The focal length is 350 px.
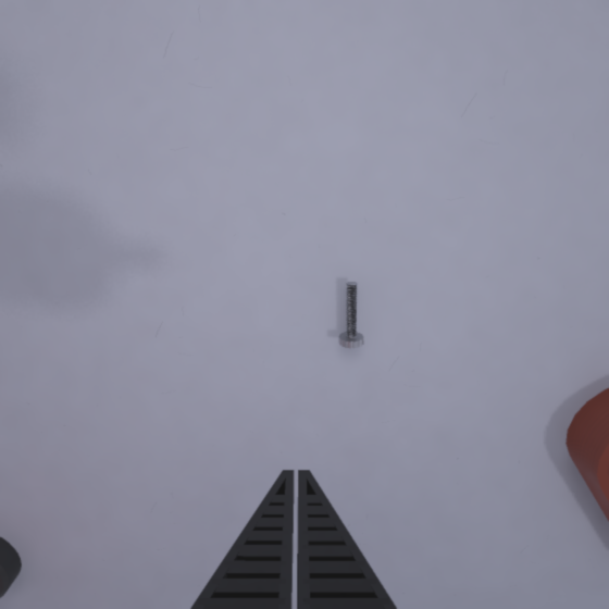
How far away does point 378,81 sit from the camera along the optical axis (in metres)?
0.220

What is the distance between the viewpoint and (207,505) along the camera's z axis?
0.339 m

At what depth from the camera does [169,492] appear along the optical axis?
33.2 cm

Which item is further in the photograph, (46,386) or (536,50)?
(46,386)

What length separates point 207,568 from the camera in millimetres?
369

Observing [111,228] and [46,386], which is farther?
[46,386]

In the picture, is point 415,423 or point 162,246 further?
point 415,423

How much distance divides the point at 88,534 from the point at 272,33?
1.505ft

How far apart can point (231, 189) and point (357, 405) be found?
200 mm

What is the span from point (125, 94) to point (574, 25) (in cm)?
27.7

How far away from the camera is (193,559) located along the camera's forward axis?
36.4 cm

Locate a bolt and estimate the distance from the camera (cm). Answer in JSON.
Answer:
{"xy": [351, 334], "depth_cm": 26.5}

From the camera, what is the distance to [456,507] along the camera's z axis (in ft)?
1.128

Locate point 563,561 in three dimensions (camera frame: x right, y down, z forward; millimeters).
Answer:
(274, 272, 373)

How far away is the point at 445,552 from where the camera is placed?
1.200 ft

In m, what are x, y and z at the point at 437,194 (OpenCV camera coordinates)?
(0.092, -0.076, 0.243)

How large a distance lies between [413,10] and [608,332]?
0.275m

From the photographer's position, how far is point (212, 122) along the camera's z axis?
226 millimetres
